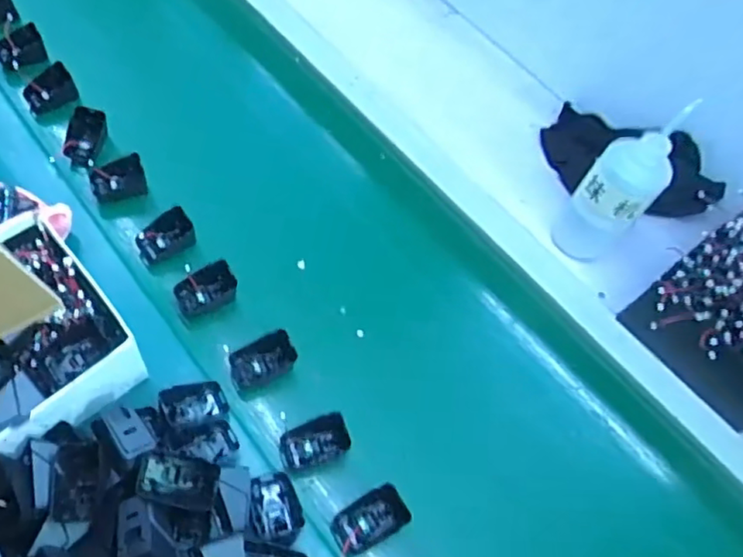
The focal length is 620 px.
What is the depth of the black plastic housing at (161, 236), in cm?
74.0
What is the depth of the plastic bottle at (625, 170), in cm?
75.4
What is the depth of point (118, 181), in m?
0.757
